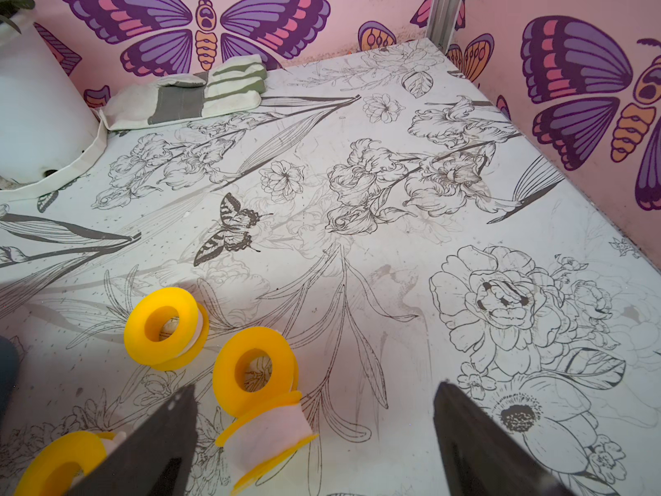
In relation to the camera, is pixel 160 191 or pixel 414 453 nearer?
pixel 414 453

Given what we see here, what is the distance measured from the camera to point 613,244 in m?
0.267

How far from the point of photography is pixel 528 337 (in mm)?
228

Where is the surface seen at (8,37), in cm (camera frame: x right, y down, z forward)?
(-30.8, -18.7, 24.6)

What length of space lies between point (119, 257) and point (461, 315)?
334mm

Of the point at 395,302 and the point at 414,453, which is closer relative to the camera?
the point at 414,453

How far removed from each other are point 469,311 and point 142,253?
318mm

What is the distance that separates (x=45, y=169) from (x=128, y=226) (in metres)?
0.150

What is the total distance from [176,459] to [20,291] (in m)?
0.319

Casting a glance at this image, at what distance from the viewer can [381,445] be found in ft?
0.637

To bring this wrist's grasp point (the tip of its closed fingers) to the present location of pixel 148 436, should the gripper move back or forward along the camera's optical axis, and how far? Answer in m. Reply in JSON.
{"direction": "back", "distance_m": 0.026}

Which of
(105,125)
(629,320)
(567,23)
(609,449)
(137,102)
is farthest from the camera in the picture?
(137,102)

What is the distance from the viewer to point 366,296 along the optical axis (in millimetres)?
250

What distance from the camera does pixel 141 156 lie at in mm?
360

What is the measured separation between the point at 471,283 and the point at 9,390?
1.282 feet

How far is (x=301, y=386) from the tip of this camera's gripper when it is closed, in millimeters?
129

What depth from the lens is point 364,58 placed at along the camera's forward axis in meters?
0.459

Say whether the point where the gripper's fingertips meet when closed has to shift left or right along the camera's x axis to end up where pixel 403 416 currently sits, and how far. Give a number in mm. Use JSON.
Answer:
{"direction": "right", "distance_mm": 56}

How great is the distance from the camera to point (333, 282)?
10.14 inches

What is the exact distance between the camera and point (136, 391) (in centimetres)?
21.5

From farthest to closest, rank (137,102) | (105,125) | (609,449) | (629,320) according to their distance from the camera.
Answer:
(137,102), (105,125), (629,320), (609,449)

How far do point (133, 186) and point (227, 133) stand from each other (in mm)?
135

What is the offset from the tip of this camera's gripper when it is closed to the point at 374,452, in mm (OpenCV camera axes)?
(34, 80, 97)

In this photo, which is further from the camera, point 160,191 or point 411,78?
point 411,78

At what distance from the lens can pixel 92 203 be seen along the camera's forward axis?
1.050 feet

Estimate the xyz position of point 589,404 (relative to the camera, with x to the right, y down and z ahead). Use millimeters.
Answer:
(178, 101, 204)

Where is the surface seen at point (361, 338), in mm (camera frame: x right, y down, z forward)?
(25, 69, 231)
